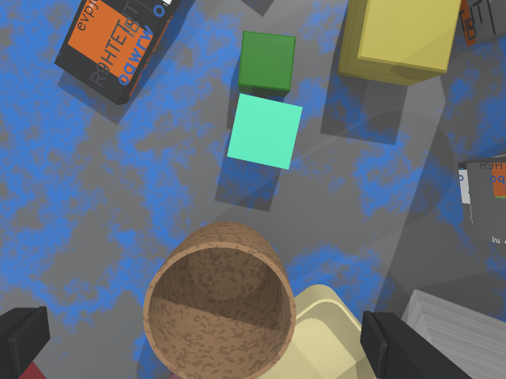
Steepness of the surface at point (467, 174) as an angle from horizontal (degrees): 70
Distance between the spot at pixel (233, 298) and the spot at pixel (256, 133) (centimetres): 11.0
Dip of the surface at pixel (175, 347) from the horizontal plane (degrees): 89
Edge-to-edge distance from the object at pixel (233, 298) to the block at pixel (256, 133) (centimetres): 3.5
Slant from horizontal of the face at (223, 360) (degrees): 89
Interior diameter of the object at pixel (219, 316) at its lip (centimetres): 6.3
